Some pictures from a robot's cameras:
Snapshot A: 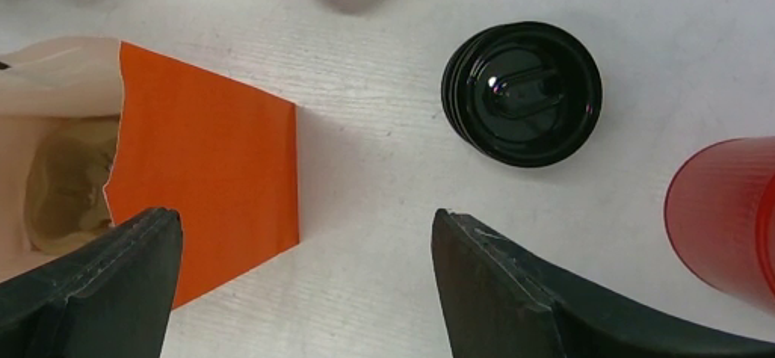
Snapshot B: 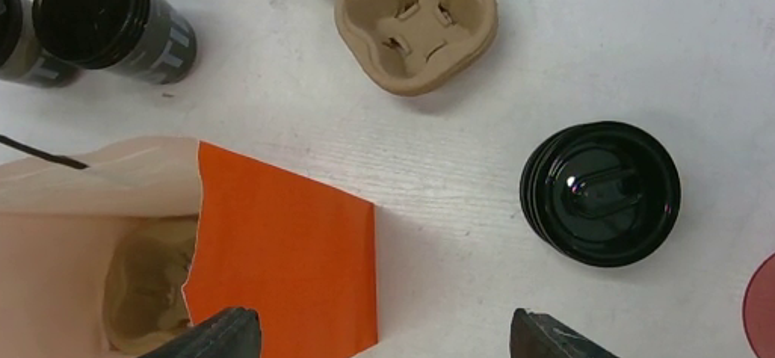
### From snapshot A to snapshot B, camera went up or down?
up

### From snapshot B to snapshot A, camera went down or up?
down

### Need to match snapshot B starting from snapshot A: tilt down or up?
up

